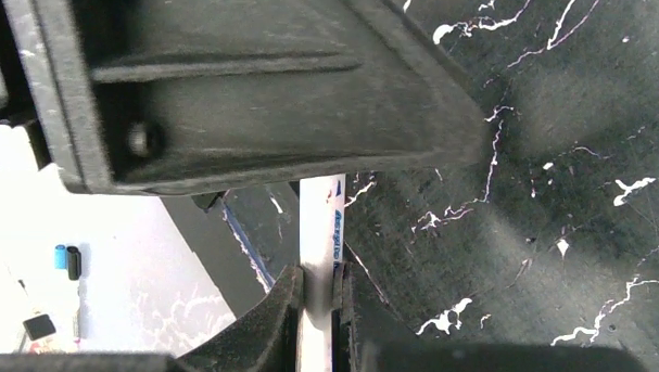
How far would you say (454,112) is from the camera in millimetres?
100

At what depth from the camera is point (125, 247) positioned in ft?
1.472

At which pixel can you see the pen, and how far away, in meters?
(324, 214), 0.131 meters

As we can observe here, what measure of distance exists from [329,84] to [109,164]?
0.045 metres

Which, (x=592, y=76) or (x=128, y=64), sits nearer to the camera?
(x=128, y=64)

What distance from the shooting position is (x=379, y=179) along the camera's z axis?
24.6cm

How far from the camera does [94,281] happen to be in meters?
0.512

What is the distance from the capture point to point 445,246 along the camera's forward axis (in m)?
0.226

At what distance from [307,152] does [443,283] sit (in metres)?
0.152

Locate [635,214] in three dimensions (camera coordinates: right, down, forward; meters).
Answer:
(0.116, 0.011, 0.172)

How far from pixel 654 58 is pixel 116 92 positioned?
0.171 metres

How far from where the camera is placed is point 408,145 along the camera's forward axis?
0.103m

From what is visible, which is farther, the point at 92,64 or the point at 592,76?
the point at 592,76

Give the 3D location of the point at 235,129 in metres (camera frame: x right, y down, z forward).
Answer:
(-0.020, -0.012, 0.100)

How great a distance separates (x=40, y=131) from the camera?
91 millimetres

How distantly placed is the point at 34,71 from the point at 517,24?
0.561ft

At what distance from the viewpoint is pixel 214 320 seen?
0.371 m

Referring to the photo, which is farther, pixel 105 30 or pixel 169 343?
pixel 169 343
